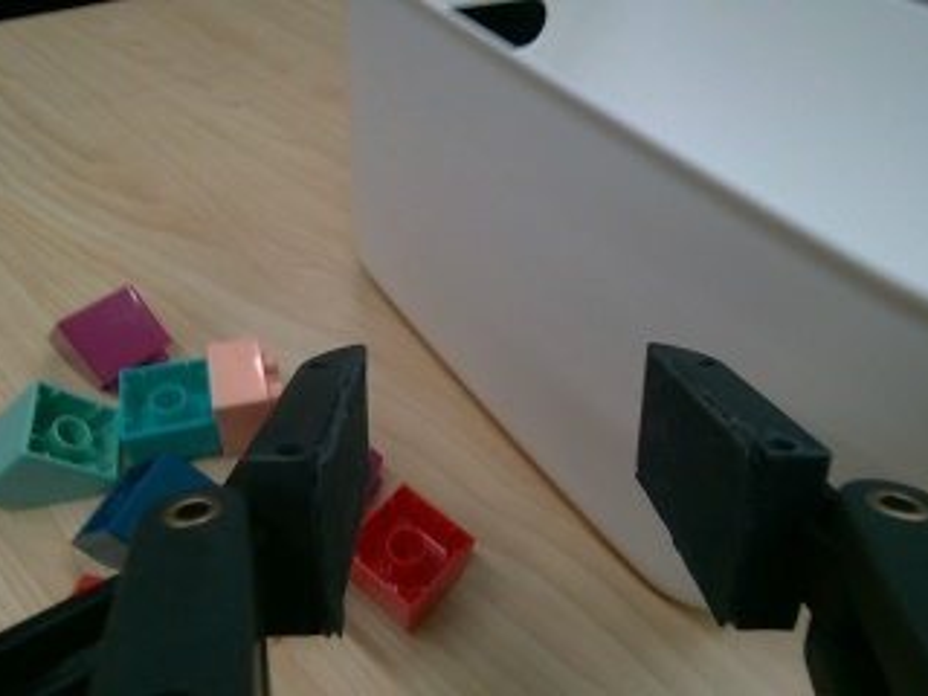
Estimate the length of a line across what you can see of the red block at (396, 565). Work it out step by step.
Real span ≈ 3.4 cm
Edges: (371, 597), (441, 511)
Apparent span = sqrt((441 - 371)^2 + (597 - 511)^2) = 111 px
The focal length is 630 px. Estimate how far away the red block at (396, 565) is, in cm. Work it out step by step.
Distance = focal length * real span / apparent span = 630 * 3.4 / 111 = 19.3 cm
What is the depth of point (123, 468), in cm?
22.7
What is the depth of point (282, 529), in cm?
7.2
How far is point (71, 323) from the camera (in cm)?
23.5
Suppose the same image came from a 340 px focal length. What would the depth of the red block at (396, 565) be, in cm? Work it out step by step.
Distance = focal length * real span / apparent span = 340 * 3.4 / 111 = 10.4 cm
